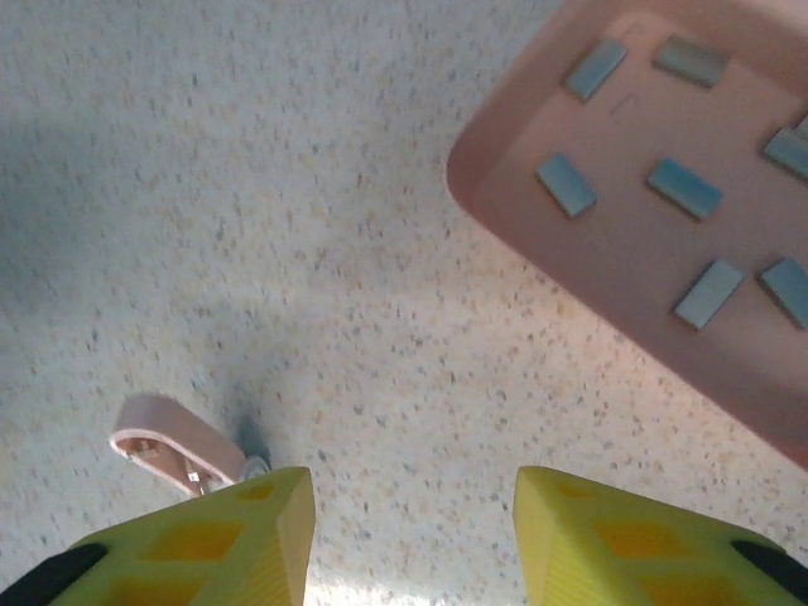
Would a 30cm advance of the TCP along its approach vector fall short of the salmon-pink shallow tray at (606, 272)? (yes/no) No.
In this picture, the salmon-pink shallow tray at (606, 272) is left of the gripper or right? To reach the salmon-pink shallow tray at (606, 272), the hand has to go right.
